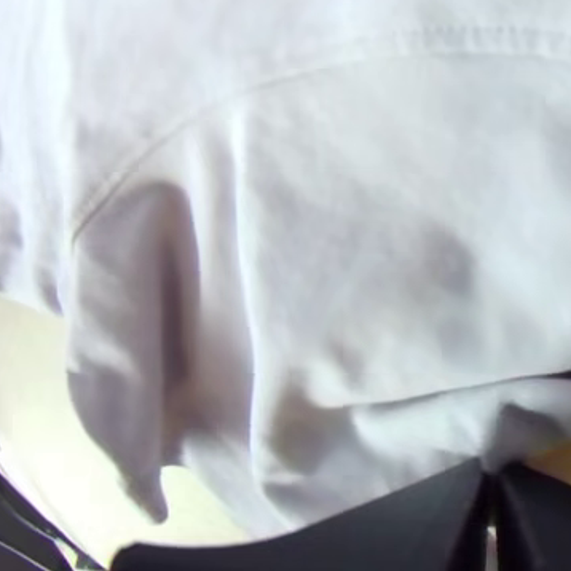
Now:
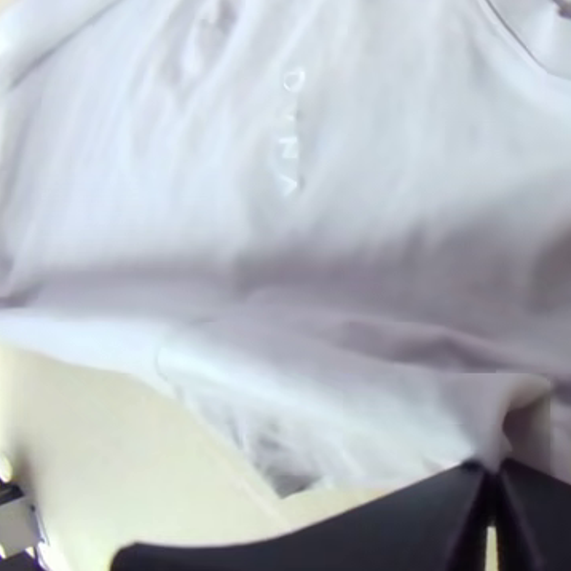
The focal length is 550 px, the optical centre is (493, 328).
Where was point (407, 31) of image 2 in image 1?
out of view
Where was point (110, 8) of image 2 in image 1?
out of view
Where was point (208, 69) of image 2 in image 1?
out of view
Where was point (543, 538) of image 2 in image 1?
on the gripper
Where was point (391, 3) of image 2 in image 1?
out of view
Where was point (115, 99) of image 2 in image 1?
out of view
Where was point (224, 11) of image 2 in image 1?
out of view
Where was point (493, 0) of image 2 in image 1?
out of view
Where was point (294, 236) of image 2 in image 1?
out of view
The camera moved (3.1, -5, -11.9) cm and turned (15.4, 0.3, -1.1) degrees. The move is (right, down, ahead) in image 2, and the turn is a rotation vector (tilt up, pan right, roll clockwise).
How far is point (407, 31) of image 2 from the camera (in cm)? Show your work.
Same point in image 1: out of view, so can't triangulate
Estimated depth ≈ 17.6 cm
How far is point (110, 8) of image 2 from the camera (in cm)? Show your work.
Same point in image 1: out of view, so can't triangulate
Estimated depth ≈ 24.1 cm
